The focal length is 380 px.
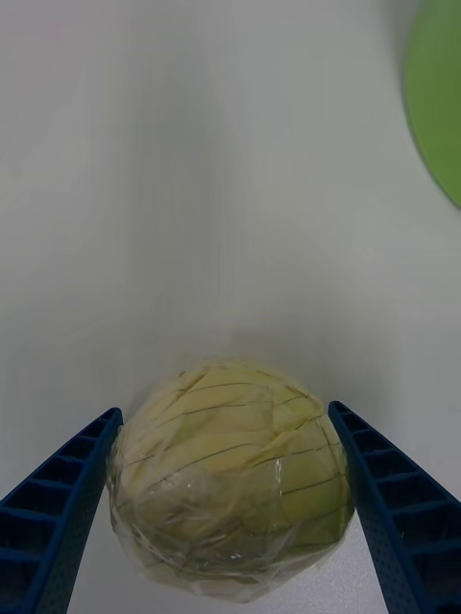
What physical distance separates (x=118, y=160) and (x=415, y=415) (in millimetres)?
163

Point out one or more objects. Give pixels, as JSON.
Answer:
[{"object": "green bin", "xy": [437, 96]}, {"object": "trash", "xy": [231, 475]}]

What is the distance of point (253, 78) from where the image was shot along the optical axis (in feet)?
0.544

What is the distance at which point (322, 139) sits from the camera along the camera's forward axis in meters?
0.162

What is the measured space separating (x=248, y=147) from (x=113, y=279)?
3.18 inches

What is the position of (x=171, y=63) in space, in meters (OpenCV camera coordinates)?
(-0.026, -0.110, 0.167)

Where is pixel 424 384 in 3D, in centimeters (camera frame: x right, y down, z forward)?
(7.8, 3.0, 15.0)

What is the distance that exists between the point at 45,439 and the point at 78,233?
0.085 meters

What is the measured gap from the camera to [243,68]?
0.545ft

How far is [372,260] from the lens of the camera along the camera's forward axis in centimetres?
15.6

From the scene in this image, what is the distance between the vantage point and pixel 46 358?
0.152 metres

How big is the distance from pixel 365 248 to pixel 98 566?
161 mm

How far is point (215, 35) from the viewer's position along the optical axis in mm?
168

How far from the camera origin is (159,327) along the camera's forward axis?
0.155 meters

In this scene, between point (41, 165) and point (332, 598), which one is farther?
point (41, 165)

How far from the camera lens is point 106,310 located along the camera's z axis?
15.5 cm

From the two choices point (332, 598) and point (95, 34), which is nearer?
point (332, 598)
